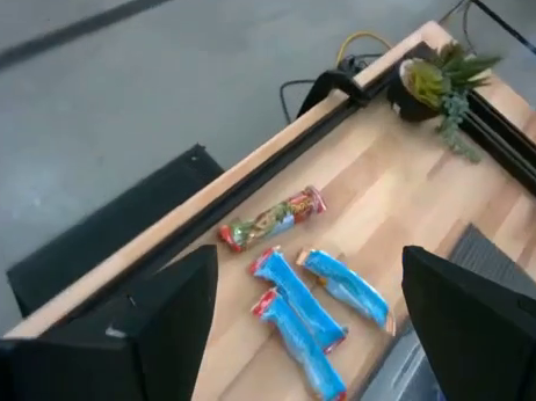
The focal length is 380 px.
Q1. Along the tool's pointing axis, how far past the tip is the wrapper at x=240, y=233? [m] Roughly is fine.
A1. 0.28 metres

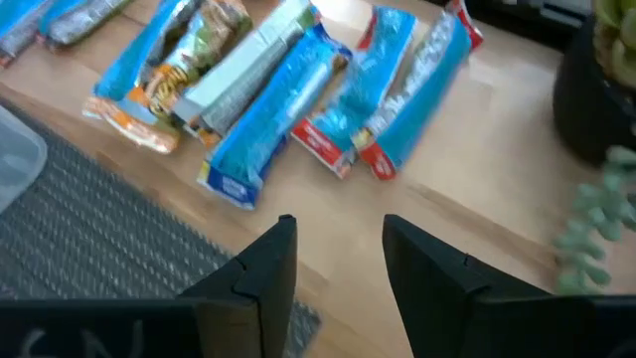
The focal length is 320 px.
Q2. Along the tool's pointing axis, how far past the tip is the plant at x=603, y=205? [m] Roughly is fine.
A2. 0.04 metres

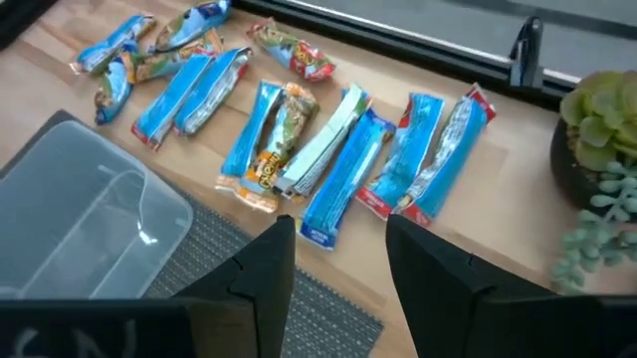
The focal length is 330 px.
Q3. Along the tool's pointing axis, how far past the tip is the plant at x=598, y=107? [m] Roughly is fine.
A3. 0.11 metres

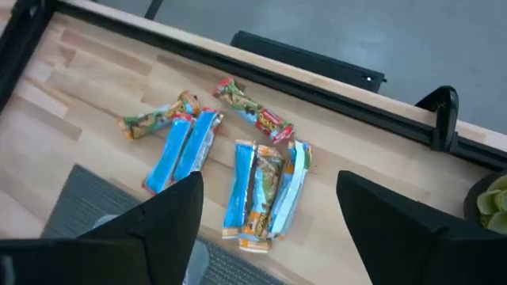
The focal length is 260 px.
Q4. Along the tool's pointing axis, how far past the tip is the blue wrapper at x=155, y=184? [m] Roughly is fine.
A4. 0.24 metres

